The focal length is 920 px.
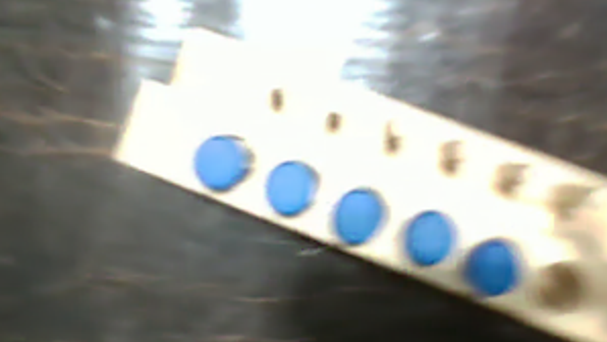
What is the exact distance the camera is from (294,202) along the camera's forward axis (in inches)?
13.66

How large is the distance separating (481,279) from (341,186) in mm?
69

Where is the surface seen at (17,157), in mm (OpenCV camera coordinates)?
(-142, -7, 456)

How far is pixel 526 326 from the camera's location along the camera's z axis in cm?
46.1

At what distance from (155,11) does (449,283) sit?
197 millimetres

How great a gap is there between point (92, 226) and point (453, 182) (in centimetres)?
17.9

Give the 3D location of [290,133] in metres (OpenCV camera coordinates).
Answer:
(-0.006, -0.018, 0.444)

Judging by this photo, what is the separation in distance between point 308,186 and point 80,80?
163mm

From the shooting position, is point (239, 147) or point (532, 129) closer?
point (239, 147)

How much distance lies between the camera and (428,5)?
1.480 feet

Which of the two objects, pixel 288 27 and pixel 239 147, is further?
pixel 288 27

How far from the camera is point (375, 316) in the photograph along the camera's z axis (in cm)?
46.1

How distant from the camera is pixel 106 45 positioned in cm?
45.3

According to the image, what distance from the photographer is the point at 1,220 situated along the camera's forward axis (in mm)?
457

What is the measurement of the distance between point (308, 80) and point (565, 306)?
0.531 ft

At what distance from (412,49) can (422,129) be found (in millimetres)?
40

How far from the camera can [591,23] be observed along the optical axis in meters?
0.451

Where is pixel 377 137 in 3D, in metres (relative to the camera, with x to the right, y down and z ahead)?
(0.035, -0.016, 0.442)

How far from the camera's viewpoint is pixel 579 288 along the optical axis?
0.371 metres

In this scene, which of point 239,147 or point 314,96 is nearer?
point 239,147

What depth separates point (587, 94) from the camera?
1.486 feet
